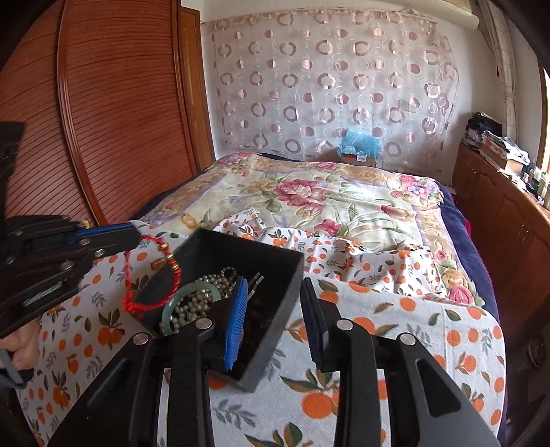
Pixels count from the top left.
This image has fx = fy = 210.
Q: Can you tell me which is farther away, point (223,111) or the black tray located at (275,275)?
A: Point (223,111)
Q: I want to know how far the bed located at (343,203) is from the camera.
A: 0.90 metres
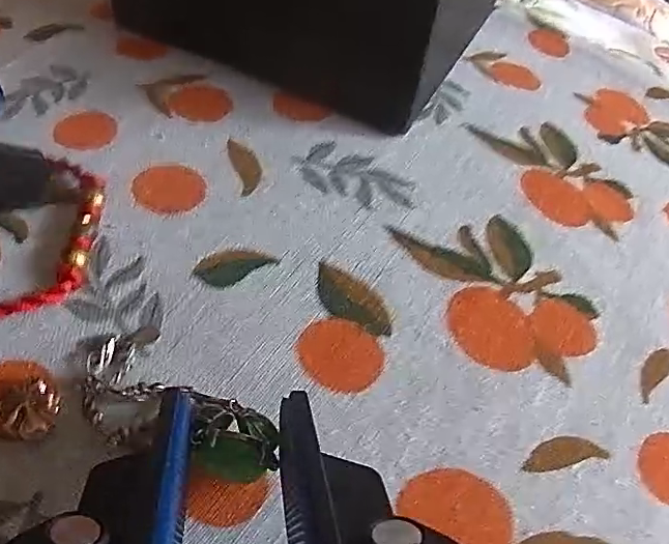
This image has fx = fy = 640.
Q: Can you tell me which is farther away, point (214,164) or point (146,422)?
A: Point (214,164)
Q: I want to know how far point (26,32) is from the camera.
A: 0.22 metres
